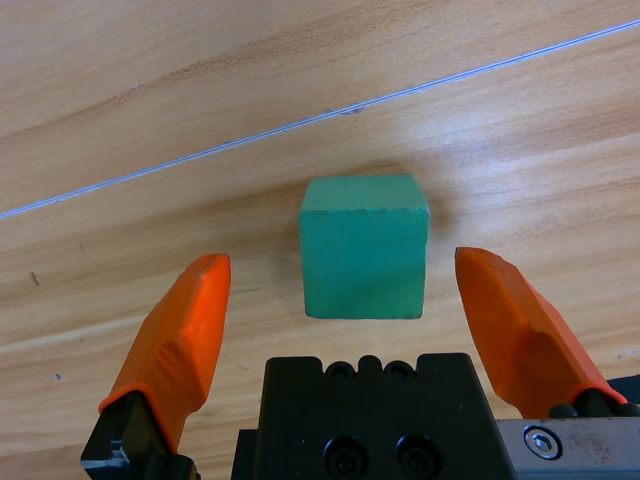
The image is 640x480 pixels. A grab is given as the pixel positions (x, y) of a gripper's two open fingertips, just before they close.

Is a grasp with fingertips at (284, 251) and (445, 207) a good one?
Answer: Yes

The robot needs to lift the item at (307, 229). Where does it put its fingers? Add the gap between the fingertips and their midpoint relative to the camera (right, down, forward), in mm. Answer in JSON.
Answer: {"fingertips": [[281, 231], [443, 230]], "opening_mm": 63, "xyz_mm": [17, -5, 155]}

